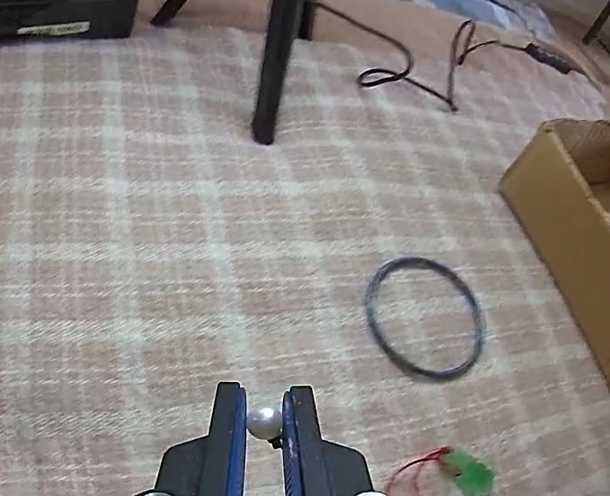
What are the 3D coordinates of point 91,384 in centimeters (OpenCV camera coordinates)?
(-8.5, 5.5, 20.0)

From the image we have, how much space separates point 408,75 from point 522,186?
137 mm

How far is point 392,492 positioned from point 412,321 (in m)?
0.09

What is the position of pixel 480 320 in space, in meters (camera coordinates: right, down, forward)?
(0.099, 0.040, 0.291)

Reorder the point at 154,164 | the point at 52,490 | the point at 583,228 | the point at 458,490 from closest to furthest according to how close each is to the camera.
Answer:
1. the point at 52,490
2. the point at 458,490
3. the point at 154,164
4. the point at 583,228

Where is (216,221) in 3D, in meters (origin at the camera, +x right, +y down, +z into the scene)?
(-0.044, -0.014, 0.271)

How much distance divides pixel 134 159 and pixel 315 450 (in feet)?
0.73

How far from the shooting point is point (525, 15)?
701 millimetres

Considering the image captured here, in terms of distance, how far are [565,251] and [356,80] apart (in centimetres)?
19.4

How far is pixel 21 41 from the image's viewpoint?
302 mm

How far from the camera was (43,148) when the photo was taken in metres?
0.26

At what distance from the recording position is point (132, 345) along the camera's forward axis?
0.22 m

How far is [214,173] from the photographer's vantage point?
290 millimetres

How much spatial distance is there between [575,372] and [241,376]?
20.5 centimetres

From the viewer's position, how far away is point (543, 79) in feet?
1.74

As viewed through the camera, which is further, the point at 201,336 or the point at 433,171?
the point at 433,171

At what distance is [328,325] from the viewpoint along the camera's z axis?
256 millimetres

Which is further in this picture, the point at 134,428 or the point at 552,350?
the point at 552,350

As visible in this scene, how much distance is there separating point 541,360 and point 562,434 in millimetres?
46

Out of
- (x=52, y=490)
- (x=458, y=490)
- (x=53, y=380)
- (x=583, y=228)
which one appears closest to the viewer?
(x=52, y=490)

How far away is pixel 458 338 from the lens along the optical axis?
27.9cm

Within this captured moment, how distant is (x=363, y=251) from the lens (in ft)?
0.96
